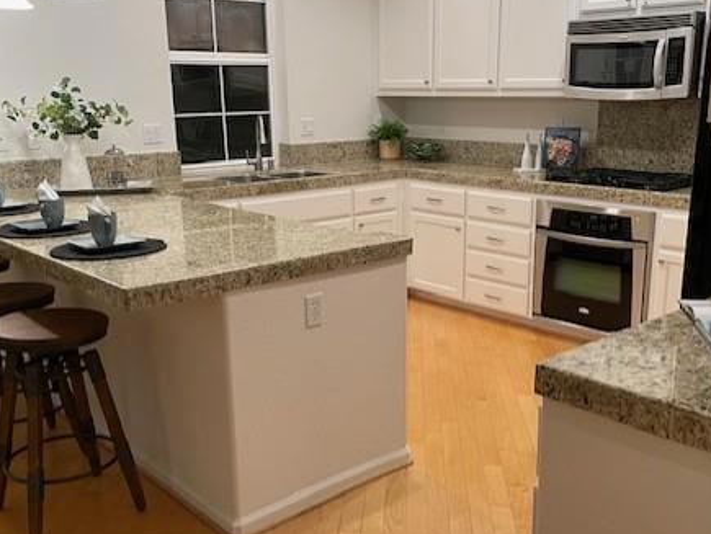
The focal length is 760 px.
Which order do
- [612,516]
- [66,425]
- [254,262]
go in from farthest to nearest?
[66,425]
[254,262]
[612,516]

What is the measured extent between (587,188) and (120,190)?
2.39 m

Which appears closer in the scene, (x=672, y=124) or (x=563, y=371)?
(x=563, y=371)

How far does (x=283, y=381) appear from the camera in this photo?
2.36 m

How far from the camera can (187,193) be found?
4106 mm

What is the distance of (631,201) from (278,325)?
224 centimetres

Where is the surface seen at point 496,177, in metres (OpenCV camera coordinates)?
(0.83, -0.53, 4.46)

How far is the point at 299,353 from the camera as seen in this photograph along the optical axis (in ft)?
7.81

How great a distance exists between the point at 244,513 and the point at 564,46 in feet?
10.4

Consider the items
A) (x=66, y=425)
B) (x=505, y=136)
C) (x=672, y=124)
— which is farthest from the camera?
(x=505, y=136)

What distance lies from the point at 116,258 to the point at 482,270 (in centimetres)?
274

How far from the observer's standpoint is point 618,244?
384 cm

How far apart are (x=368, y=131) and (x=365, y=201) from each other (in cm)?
93

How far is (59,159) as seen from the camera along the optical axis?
4086mm

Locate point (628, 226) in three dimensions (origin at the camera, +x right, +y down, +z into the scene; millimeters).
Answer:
(1378, -205, 3805)

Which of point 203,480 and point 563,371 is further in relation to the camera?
point 203,480

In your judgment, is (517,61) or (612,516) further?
(517,61)

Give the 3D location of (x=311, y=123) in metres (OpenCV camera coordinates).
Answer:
(-0.30, -0.97, 5.20)

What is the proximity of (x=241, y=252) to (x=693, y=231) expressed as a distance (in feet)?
5.22

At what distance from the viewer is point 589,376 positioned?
3.85ft

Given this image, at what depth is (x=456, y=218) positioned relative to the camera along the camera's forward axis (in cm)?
466

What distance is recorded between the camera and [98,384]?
93.5 inches

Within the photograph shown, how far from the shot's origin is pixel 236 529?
2316mm
